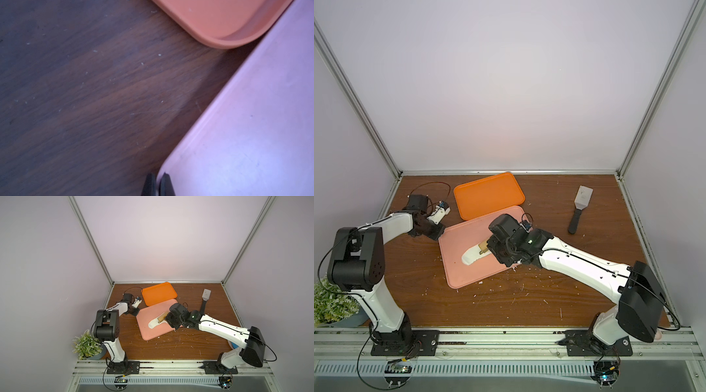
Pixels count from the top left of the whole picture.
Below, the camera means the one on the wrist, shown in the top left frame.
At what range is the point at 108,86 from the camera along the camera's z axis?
9.5 centimetres

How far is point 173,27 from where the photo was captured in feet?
0.309

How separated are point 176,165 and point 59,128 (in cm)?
9.5

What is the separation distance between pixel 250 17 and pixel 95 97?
0.426ft

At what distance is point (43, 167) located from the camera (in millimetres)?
96

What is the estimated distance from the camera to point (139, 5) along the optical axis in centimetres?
9.4

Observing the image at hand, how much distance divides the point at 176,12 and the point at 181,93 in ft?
0.176

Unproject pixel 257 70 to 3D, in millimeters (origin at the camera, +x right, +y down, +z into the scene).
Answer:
(75, -19, 92)

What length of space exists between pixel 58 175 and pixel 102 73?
0.277ft

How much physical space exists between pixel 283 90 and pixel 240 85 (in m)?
0.033

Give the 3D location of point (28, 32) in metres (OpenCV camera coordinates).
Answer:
(-0.101, -0.049, 0.095)

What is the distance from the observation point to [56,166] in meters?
0.096

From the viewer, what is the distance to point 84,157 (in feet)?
0.313

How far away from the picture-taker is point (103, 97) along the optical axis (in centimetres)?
9.5

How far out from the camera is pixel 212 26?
92 mm

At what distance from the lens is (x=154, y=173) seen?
0.095 m

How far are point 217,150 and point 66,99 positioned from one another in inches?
4.86

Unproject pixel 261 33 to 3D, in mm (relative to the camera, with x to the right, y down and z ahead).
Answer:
(72, -41, 85)
